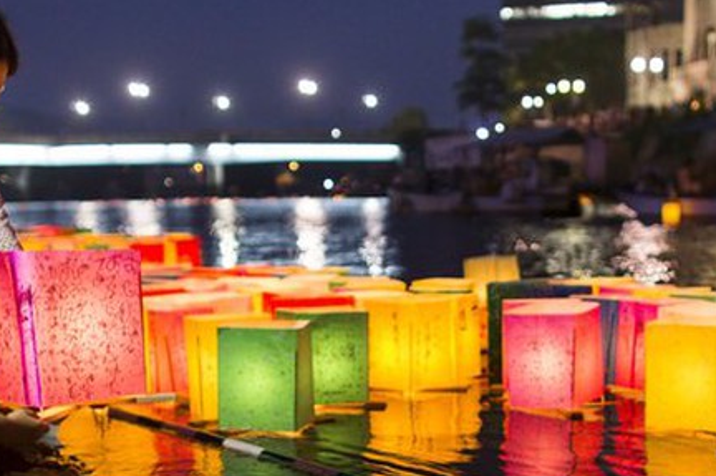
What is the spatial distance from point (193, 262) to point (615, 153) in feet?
138

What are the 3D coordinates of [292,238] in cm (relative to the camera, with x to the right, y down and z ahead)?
(-160, 0, 2637)

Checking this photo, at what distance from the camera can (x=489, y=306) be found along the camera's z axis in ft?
19.4

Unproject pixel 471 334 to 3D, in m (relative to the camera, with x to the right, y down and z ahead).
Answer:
(0.59, 0.50, 5.68)

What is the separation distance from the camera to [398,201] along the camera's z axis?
42.0 metres

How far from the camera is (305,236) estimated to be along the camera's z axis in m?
26.9

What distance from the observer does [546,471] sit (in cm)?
408

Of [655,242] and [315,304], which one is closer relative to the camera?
[315,304]

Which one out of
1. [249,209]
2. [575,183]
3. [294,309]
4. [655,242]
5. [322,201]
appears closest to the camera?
[294,309]

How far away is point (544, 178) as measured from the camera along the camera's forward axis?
44.6m

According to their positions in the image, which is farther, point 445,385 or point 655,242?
point 655,242

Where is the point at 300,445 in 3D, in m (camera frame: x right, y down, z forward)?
(-0.23, 0.84, 4.41)

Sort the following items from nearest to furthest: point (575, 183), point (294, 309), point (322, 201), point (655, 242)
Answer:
point (294, 309) → point (655, 242) → point (575, 183) → point (322, 201)

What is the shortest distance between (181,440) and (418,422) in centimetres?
107

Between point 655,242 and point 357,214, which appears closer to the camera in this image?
point 655,242

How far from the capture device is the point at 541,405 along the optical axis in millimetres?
5053

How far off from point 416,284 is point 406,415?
3.89 ft

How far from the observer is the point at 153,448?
4351mm

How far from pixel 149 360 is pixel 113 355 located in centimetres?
83

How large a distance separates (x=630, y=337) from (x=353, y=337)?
4.86 ft

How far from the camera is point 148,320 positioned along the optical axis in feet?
16.8

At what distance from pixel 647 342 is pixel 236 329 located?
1.77 m

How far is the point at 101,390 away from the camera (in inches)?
170
